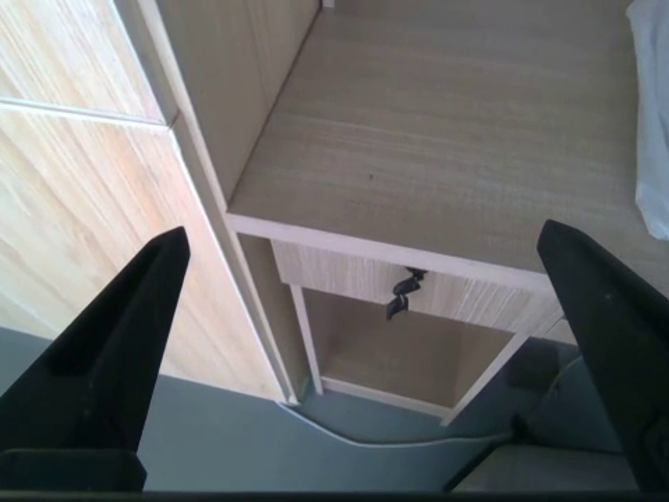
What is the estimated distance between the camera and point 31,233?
1.619 feet

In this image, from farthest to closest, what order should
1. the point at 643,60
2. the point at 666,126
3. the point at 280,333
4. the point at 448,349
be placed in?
the point at 448,349
the point at 280,333
the point at 643,60
the point at 666,126

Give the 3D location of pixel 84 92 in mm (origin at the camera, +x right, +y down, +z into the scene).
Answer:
(-165, -104, 293)

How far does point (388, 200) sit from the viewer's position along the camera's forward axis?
410 millimetres

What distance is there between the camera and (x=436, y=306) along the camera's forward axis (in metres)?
0.489

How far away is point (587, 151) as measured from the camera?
17.35 inches

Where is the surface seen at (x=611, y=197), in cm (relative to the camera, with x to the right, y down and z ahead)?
(24.7, -4.8, 41.1)

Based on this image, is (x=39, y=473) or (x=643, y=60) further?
(x=643, y=60)

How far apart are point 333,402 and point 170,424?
0.375 m

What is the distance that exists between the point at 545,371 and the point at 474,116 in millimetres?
785

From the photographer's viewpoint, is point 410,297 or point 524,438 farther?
point 524,438

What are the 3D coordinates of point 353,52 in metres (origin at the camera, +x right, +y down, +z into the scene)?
(0.022, -0.228, 0.524)

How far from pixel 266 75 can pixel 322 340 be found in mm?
528

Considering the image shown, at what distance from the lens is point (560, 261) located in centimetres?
11.9

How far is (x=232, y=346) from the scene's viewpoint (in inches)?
27.22

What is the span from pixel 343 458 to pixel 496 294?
672 mm

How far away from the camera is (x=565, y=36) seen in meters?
0.538

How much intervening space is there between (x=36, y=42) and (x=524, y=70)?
18.20 inches

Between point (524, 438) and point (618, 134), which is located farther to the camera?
point (524, 438)

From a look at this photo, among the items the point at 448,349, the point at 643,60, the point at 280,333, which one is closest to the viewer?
the point at 643,60

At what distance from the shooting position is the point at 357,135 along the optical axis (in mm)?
453

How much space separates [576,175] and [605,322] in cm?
37.3

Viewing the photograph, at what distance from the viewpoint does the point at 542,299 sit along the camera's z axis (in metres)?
0.429
